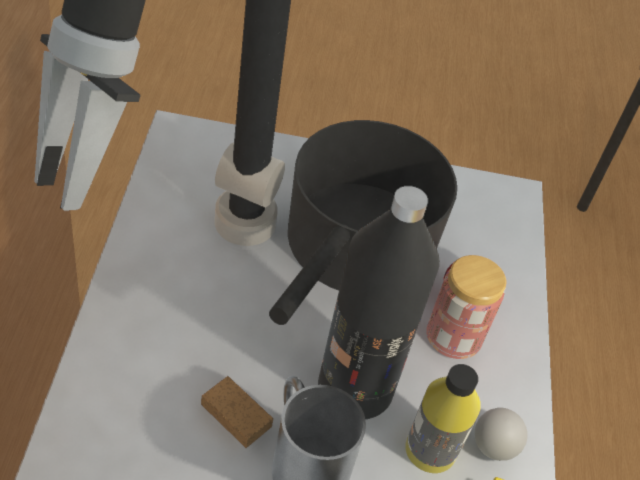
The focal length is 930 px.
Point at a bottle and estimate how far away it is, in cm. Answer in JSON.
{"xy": [444, 420], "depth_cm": 92.6}
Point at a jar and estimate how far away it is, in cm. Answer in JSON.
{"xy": [466, 306], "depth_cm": 102.9}
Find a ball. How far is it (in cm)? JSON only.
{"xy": [500, 434], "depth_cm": 98.5}
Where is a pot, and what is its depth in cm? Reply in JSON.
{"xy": [355, 195], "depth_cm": 125.9}
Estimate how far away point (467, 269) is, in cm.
104.1
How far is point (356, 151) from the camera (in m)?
1.228
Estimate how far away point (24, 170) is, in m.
1.254
